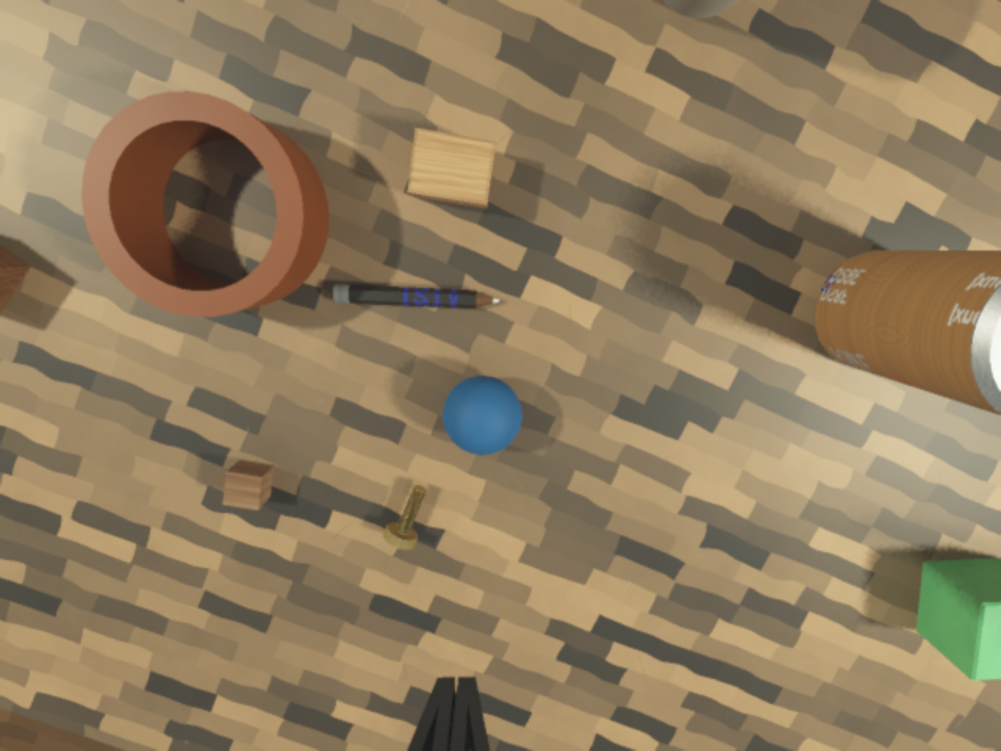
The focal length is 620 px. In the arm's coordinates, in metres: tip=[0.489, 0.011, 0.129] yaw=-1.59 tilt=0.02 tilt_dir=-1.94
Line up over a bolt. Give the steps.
Bolt: at (404, 528)
Spot straight below the gripper: (475, 420)
Gap right in the picture ≈ -0.044 m
Gap up in the picture ≈ -0.071 m
Picture right, in the arm's axes = (cos(yaw), sin(yaw)) = (cos(-1.59), sin(-1.59)) = (-0.019, -1.000)
Picture up, in the arm's axes = (-sin(yaw), cos(yaw)) = (1.000, -0.019)
Move = gap right × picture right + gap up × picture up = -0.044 × (-0.019, -1.000) + (-0.071) × (1.000, -0.019) = (-0.070, 0.045) m
New position = tip + move = (0.489, 0.011) + (-0.070, 0.045) = (0.419, 0.056) m
Distance to move = √((-0.070)² + 0.045²) = 0.083 m
Lined up before moving (within 0.02 m)? 0.083 ≥ 0.02, so no
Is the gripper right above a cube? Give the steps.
Cube: at (247, 484)
Spot straight below the gripper: (475, 420)
Gap right in the picture ≈ -0.127 m
Gap up in the picture ≈ -0.039 m
Picture right, in the arm's axes = (cos(yaw), sin(yaw)) = (cos(-1.59), sin(-1.59)) = (-0.019, -1.000)
Picture up, in the arm's axes = (-sin(yaw), cos(yaw)) = (1.000, -0.019)
Move = gap right × picture right + gap up × picture up = -0.127 × (-0.019, -1.000) + (-0.039) × (1.000, -0.019) = (-0.037, 0.128) m
New position = tip + move = (0.489, 0.011) + (-0.037, 0.128) = (0.452, 0.139) m
Distance to move = √((-0.037)² + 0.128²) = 0.133 m
Lined up (within 0.02 m)? 0.133 ≥ 0.02, so no
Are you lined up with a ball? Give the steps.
Ball: at (482, 415)
Spot straight below the gripper: (475, 420)
Gap right in the picture ≈ 0.003 m
Gap up in the picture ≈ 0.003 m
Picture right, in the arm's axes = (cos(yaw), sin(yaw)) = (cos(-1.59), sin(-1.59)) = (-0.019, -1.000)
Picture up, in the arm's axes = (-sin(yaw), cos(yaw)) = (1.000, -0.019)
Move = gap right × picture right + gap up × picture up = 0.003 × (-0.019, -1.000) + 0.003 × (1.000, -0.019) = (0.003, -0.003) m
New position = tip + move = (0.489, 0.011) + (0.003, -0.003) = (0.492, 0.008) m
Distance to move = √(0.003² + (-0.003)²) = 0.004 m
Lined up (within 0.02 m)? 0.004 < 0.02, so yes
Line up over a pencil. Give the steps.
Pencil: at (410, 296)
Spot straight below the gripper: (475, 420)
Gap right in the picture ≈ -0.034 m
Gap up in the picture ≈ 0.060 m
Picture right, in the arm's axes = (cos(yaw), sin(yaw)) = (cos(-1.59), sin(-1.59)) = (-0.019, -1.000)
Picture up, in the arm's axes = (-sin(yaw), cos(yaw)) = (1.000, -0.019)
Move = gap right × picture right + gap up × picture up = -0.034 × (-0.019, -1.000) + 0.060 × (1.000, -0.019) = (0.061, 0.033) m
New position = tip + move = (0.489, 0.011) + (0.061, 0.033) = (0.550, 0.044) m
Distance to move = √(0.061² + 0.033²) = 0.069 m
Lined up before moving (within 0.02 m)? 0.069 ≥ 0.02, so no
